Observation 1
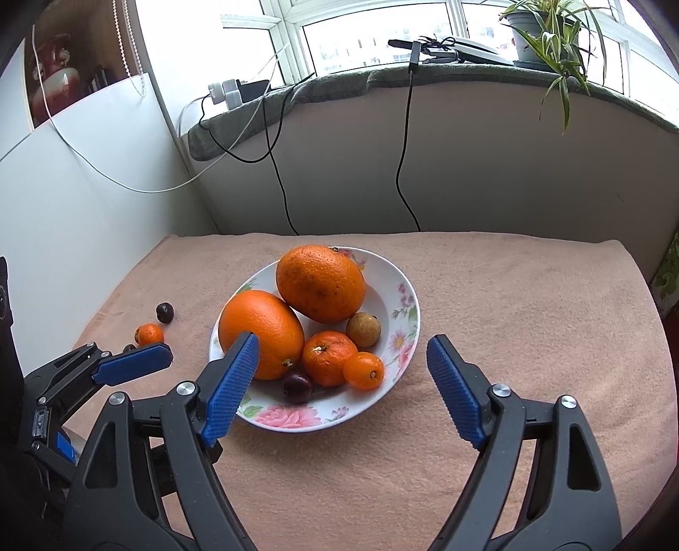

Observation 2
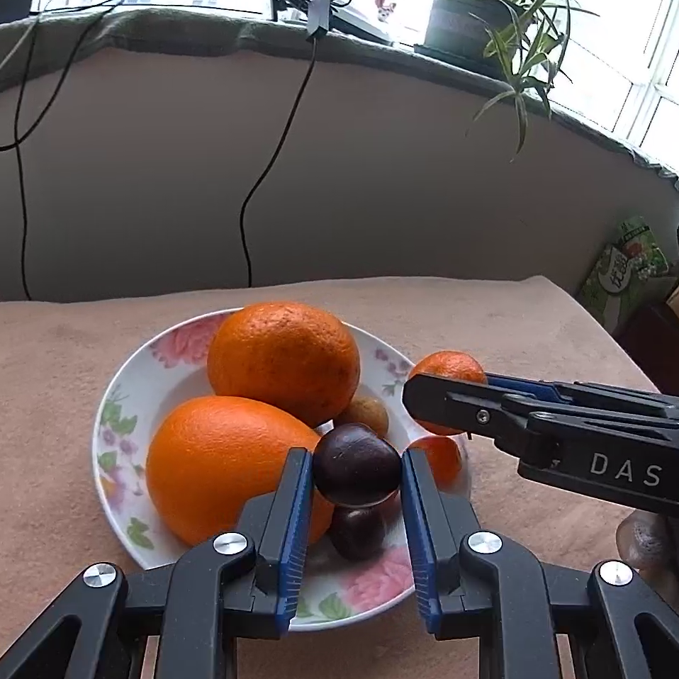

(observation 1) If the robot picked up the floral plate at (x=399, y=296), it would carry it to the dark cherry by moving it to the left in the frame.
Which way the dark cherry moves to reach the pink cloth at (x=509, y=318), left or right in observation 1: right.
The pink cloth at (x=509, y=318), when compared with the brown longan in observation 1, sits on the right.
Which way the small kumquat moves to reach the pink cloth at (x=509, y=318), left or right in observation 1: right.
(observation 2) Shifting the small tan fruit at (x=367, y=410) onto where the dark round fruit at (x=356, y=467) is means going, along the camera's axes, 1 centimetre to the left, 0 centimetres down and 11 centimetres back.
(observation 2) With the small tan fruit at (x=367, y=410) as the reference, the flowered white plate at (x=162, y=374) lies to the left in the picture.
